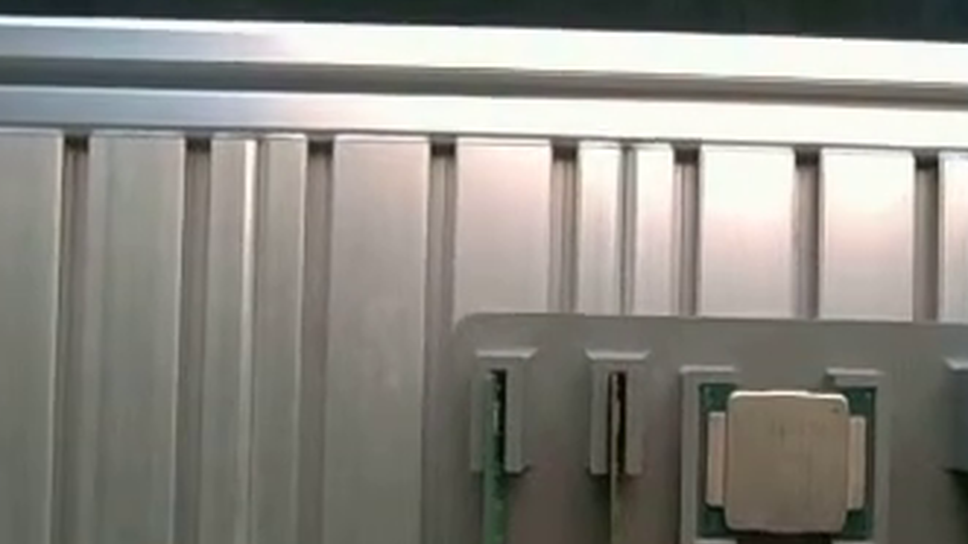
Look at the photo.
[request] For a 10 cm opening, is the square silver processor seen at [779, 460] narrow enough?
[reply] yes
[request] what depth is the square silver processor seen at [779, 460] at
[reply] 14.0 in
